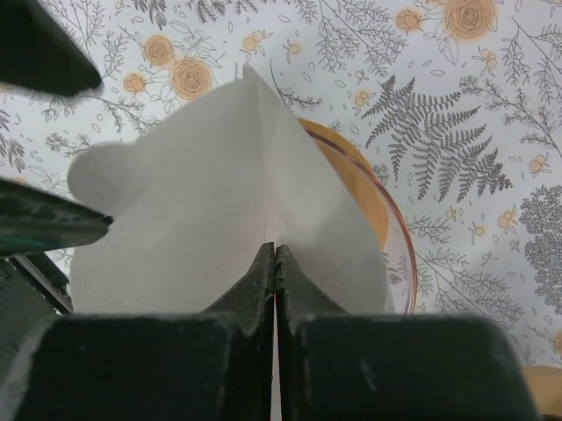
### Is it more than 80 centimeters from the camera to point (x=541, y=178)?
No.

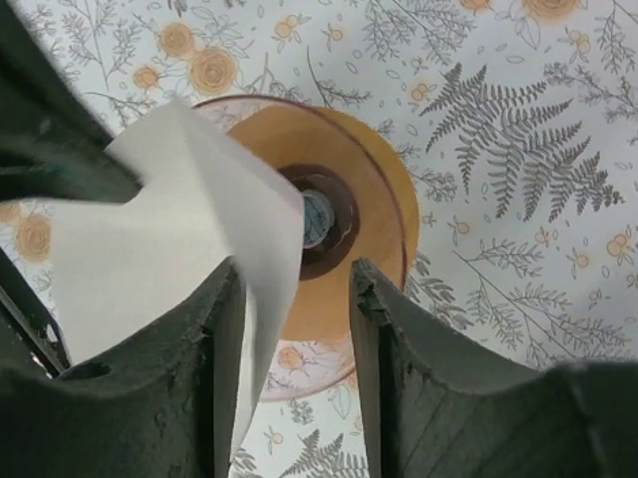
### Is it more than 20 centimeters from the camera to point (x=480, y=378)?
No.

